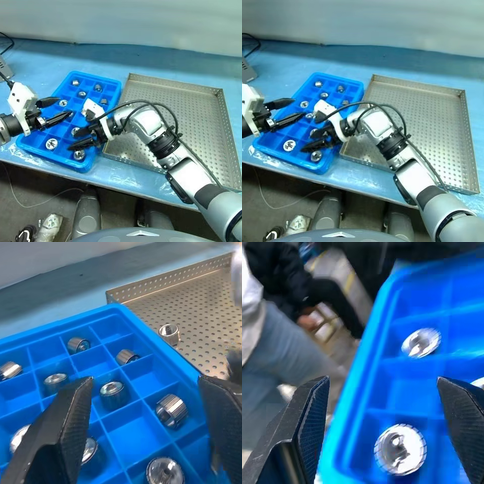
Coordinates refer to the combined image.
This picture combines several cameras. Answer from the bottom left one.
I need to know if the single roller at (169, 332) is closer than 60 cm to the camera.
=> Yes.
Give me the range from the camera to the metal rollers at (112, 391). Use a full sentence.
=> From where the picture was taken, the metal rollers at (112, 391) is about 23.8 cm away.
From where the camera stands, is the surface at (81, 382) or the surface at (72, 458) closer? Use a full sentence.
=> Between the surface at (81, 382) and the surface at (72, 458), the one closer to the camera is the surface at (72, 458).
Distance from camera to the surface at (50, 350): does it exceed 15 cm?
=> Yes.
